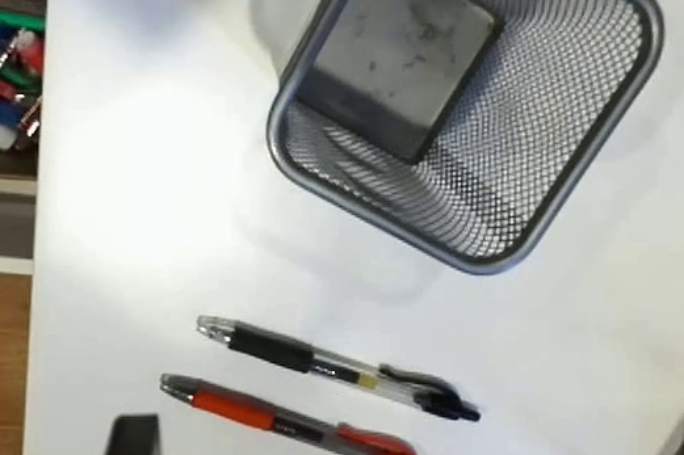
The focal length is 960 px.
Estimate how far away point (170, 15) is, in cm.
38.2
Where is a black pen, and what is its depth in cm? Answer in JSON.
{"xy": [423, 391], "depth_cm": 45.5}
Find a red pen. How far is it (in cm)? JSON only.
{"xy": [382, 450], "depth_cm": 46.5}
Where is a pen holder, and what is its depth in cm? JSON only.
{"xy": [475, 54], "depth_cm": 39.9}
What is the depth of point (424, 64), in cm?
39.8
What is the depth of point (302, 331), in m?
0.44
